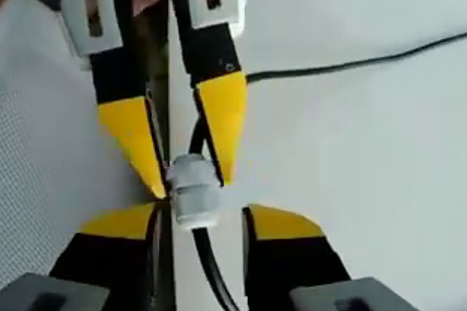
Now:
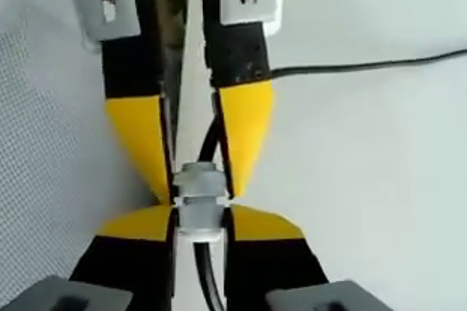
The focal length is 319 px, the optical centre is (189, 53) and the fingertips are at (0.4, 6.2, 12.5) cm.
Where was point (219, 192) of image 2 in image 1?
[209, 180]
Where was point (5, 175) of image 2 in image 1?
[16, 197]
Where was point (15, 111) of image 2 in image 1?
[17, 141]
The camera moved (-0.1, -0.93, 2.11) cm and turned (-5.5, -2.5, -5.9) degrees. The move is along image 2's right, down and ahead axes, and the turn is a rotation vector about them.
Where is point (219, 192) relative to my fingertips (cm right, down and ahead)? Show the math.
In image 1: (209, 180)
Lens distortion: large, but it mostly cancels out here
Without the rotation = (209, 180) rotated by (5.5, 2.5, 5.9) degrees = (211, 148)
Parallax in y = 148 − 192 = -44 px
Pixels from centre = 148 − 53 = 95 px
Depth = (focal length × move down − pixels from centre × move ahead) / parallax = (319 × (-0.93) − 95 × 2.11) / (-44) = (-296.67 − 200.45) / (-44) = -497.12 / (-44) = 11.3 cm
Right of the camera ≈ 1.1 cm
Down from the camera ≈ 5.3 cm
From the fingertips = (right, down, depth) − fingertips = (1.1, 5.3, 11.3) − (0.4, 6.2, 12.5) = (0.7, -0.9, -1.2) cm
Between the fingers? yes
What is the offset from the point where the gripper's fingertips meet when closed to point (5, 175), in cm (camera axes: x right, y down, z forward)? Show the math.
In image 1: (16, 197)
Lens distortion: too large to triangulate
Estimated depth ≈ 20.2 cm
Right of the camera ≈ -14.1 cm
Down from the camera ≈ 9.3 cm
From the fingertips = (right, down, depth) − fingertips = (-14.1, 9.3, 20.2) − (0.4, 6.2, 12.5) = (-14.5, 3.1, 7.7) cm
Between the fingers? no
